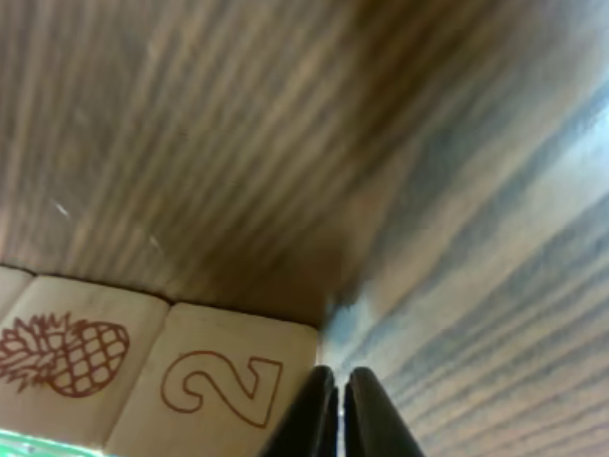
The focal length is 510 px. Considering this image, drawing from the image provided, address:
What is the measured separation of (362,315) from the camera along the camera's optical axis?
94 millimetres

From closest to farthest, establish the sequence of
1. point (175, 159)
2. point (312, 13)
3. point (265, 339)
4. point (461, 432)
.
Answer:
point (312, 13) < point (175, 159) < point (265, 339) < point (461, 432)

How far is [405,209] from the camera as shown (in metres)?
0.073

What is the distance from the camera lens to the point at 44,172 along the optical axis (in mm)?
85

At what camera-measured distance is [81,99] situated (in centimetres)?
7.2

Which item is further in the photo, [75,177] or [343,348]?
[343,348]

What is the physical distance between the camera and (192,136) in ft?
0.236

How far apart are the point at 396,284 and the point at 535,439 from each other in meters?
0.062

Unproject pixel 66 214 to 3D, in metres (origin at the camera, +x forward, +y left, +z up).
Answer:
(0.092, 0.042, 0.003)

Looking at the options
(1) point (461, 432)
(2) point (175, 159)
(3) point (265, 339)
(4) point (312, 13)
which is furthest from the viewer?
(1) point (461, 432)

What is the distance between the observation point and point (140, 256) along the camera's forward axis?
9.6 centimetres

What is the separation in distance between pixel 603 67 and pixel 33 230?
96 millimetres

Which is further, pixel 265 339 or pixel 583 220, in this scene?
pixel 265 339

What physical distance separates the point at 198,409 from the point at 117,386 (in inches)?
0.62

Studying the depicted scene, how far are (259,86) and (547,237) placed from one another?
0.046 meters

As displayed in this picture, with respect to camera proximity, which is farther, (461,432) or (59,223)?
(461,432)

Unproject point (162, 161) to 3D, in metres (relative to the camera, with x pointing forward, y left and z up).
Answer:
(0.077, 0.021, 0.010)

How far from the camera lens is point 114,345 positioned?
0.324ft

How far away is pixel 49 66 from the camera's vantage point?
6.9 centimetres

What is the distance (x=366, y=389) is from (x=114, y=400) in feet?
0.149

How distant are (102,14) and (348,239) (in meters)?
0.046

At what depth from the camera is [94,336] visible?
10.0cm

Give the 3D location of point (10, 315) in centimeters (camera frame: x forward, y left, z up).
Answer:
(10.3, 5.7, -1.7)
